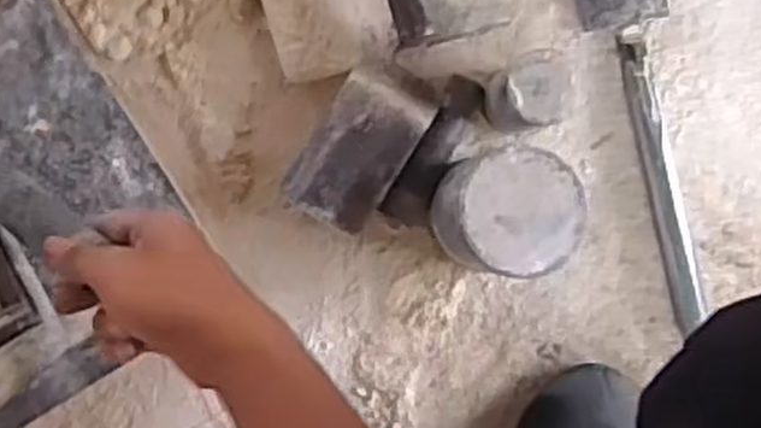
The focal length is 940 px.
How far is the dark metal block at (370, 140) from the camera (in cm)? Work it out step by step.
Opposite edges: (400, 81), (314, 218)
Actual size ≈ 10.5 cm
Size in the image = √((400 - 314)² + (218 - 81)²) = 162 px
Distance from the camera = focal length × actual size / size in the image = 940 × 10.5 / 162 = 60.9 cm
